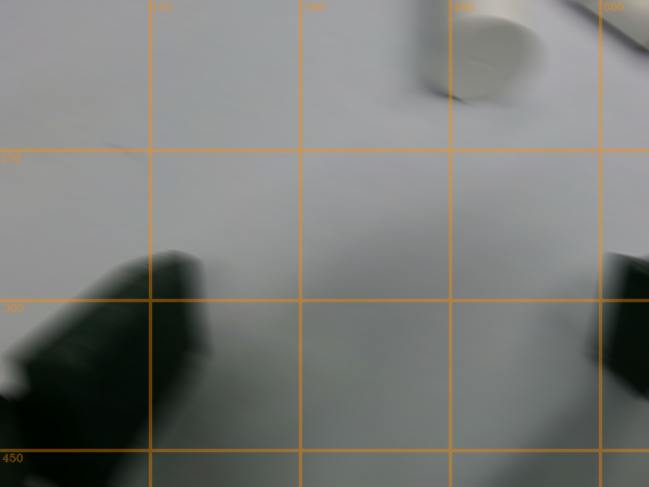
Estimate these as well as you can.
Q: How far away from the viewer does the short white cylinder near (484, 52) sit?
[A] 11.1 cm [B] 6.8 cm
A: A
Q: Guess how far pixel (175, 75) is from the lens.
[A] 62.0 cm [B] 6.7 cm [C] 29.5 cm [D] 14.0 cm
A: D
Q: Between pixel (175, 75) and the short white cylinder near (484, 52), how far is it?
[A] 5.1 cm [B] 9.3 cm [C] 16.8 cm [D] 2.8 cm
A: B
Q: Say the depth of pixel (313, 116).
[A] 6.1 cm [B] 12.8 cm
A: B
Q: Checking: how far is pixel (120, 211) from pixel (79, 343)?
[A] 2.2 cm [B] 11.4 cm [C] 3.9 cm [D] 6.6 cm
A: D
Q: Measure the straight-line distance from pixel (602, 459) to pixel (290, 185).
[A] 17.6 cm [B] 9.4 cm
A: B
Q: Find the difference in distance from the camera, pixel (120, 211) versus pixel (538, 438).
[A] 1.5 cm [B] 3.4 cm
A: B
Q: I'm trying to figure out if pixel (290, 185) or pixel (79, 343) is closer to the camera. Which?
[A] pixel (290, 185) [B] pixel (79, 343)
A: B
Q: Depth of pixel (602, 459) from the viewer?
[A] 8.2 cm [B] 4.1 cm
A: A
